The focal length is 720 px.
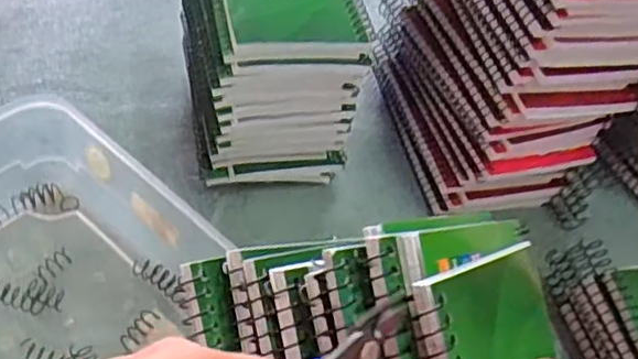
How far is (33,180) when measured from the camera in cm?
48.0

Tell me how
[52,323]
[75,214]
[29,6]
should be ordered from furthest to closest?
[29,6], [75,214], [52,323]

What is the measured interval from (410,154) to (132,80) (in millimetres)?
228

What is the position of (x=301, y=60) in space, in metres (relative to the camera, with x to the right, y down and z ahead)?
(-0.011, -0.070, 0.426)

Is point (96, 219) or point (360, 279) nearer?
point (360, 279)

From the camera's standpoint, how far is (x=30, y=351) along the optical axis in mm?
404

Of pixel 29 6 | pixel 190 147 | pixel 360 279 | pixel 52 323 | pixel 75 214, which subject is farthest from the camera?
pixel 29 6

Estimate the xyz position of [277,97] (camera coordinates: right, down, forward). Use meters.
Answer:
(-0.026, -0.051, 0.447)

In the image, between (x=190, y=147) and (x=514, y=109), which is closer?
(x=514, y=109)

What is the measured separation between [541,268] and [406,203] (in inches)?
3.91

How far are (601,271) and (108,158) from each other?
306 mm

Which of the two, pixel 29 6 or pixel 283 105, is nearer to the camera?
pixel 283 105

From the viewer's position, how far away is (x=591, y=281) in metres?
0.451

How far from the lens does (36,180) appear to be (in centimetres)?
48.1

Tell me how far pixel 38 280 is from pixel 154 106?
0.178 m

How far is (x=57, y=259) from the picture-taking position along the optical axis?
17.60 inches

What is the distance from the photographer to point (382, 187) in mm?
529

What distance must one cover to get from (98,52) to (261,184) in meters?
0.195

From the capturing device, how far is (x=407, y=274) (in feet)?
0.778

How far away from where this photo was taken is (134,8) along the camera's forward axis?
63.7cm

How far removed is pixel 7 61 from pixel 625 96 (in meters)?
0.457

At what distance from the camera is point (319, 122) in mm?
477

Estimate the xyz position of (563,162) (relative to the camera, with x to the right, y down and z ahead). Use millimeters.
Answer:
(162, -11, 497)
